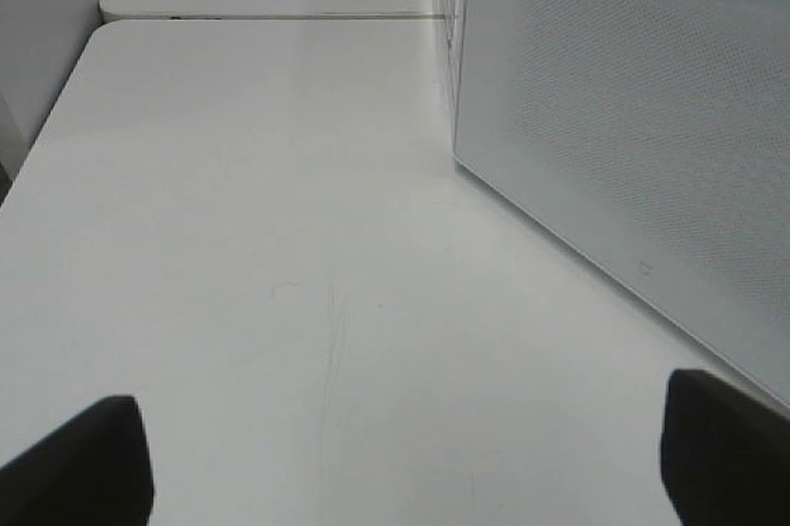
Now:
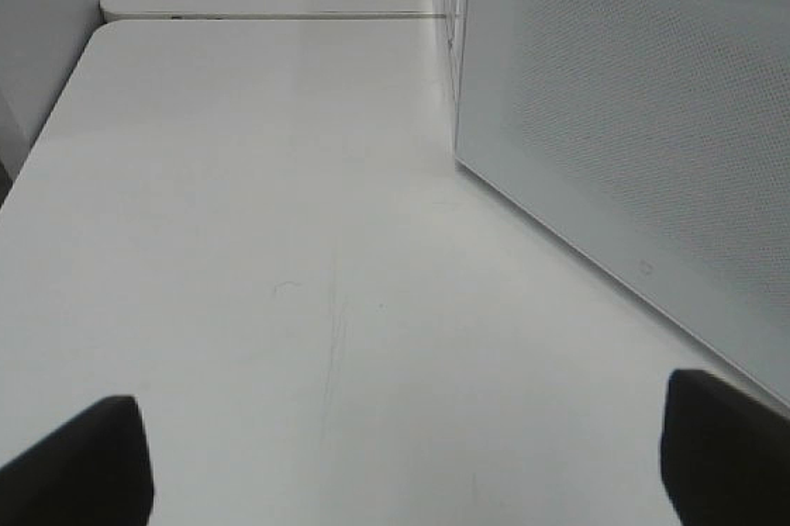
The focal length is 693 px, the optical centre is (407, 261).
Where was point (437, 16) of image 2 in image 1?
[436, 16]
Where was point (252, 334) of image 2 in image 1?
[252, 335]
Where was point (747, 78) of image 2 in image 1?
[748, 79]
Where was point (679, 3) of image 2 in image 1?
[680, 4]
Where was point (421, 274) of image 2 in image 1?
[421, 276]
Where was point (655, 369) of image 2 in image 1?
[655, 369]
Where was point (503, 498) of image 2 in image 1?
[503, 500]
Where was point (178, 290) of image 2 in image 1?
[177, 291]
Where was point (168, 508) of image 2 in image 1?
[167, 510]
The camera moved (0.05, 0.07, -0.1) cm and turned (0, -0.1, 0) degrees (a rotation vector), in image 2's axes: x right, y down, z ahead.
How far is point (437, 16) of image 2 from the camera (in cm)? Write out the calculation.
In image 1: (436, 16)
Lens distortion: small
With the camera's turn undone = (436, 16) rotated by (0, 0.1, 0) degrees = (437, 16)
Shift in x = 437 − 437 = 0 px, too small to triangulate
Depth by eye ≈ 72.7 cm
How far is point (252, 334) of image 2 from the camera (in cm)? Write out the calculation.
In image 1: (252, 335)
Lens distortion: small
With the camera's turn undone = (252, 335) rotated by (0, 0.1, 0) degrees = (253, 335)
Shift in x = 253 − 252 = 1 px, too small to triangulate
Depth by eye ≈ 45.4 cm
